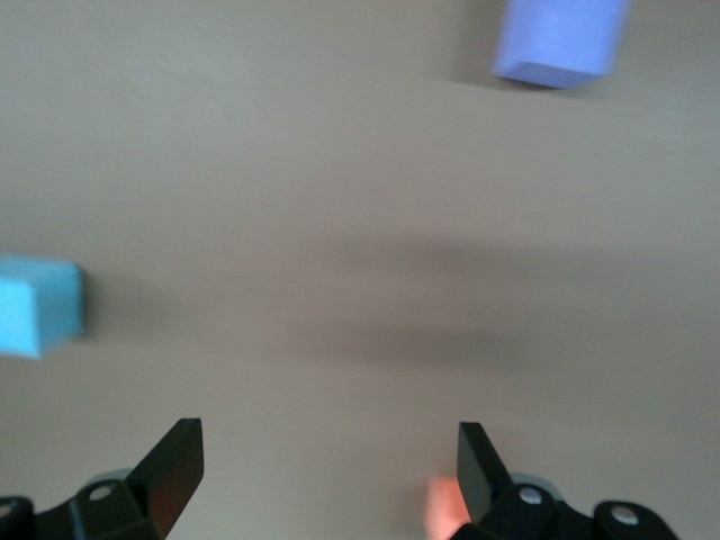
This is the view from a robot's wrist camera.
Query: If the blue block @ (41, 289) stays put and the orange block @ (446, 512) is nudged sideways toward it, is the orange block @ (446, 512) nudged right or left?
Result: left
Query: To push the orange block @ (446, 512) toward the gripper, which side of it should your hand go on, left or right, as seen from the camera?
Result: right
